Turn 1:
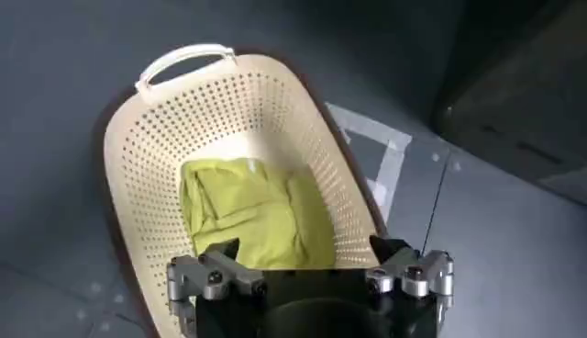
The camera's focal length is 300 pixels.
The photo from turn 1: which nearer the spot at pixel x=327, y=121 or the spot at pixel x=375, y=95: the spot at pixel x=327, y=121
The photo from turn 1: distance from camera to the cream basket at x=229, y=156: 61.5cm
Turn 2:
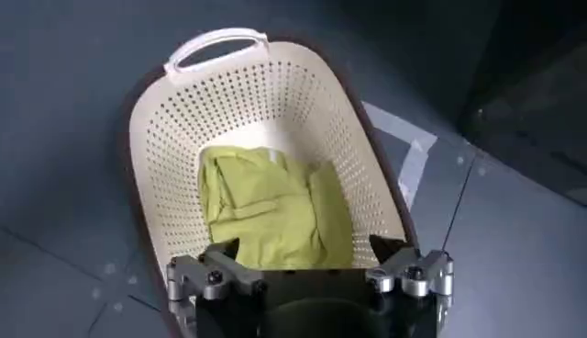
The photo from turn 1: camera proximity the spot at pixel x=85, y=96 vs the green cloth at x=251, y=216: the green cloth at x=251, y=216
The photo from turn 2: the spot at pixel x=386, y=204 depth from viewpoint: 38.6cm
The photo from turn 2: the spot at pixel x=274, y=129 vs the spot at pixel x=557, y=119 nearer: the spot at pixel x=557, y=119
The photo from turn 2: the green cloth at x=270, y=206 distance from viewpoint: 53.8cm
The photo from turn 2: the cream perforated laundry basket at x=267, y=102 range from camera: 56.0cm
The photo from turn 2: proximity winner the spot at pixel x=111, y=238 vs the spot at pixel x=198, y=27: the spot at pixel x=111, y=238
